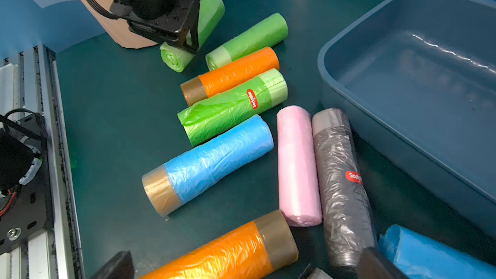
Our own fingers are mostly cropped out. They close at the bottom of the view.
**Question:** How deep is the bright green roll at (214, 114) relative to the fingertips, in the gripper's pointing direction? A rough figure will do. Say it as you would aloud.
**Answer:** eight inches

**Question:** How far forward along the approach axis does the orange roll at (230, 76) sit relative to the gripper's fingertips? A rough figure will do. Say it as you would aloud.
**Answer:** eleven inches

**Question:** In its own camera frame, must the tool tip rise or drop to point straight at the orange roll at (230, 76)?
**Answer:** up

